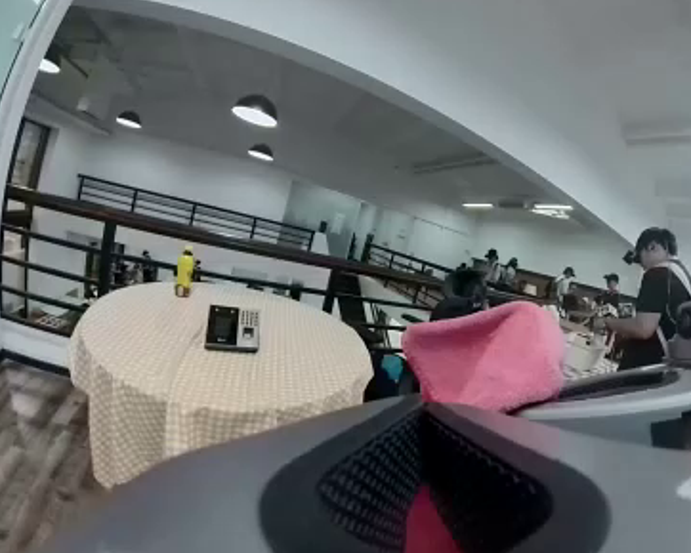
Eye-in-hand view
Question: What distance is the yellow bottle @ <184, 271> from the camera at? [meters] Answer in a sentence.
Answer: Its depth is about 1.24 m.

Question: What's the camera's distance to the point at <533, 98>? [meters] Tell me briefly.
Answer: Maybe 2.07 m.

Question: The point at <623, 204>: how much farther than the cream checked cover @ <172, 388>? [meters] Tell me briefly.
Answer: 2.16 m.

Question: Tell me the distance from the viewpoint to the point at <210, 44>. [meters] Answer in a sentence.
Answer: Its depth is about 3.86 m.

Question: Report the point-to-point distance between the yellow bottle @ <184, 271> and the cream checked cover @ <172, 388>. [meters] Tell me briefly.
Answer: approx 0.67 m

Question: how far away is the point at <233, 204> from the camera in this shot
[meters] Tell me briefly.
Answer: Depth: 7.05 m.

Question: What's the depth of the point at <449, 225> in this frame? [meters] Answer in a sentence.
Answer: The camera is 7.48 m from the point at <449, 225>.

